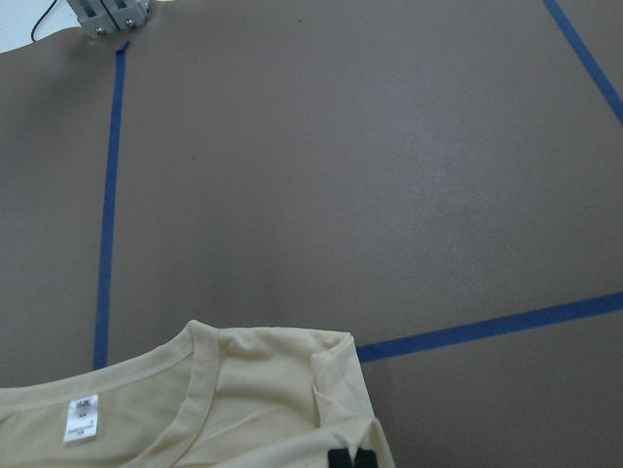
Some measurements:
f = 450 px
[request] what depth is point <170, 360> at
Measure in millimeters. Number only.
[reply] 297
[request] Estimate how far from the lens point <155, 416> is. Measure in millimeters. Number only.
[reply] 281
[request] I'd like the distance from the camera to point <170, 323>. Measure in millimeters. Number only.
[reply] 310
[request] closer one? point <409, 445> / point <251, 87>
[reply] point <409, 445>
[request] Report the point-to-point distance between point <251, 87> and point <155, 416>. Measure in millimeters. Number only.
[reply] 278
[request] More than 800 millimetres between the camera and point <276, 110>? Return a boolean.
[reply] False
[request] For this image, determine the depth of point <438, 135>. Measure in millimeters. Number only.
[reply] 345
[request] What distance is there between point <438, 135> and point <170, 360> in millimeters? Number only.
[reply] 252
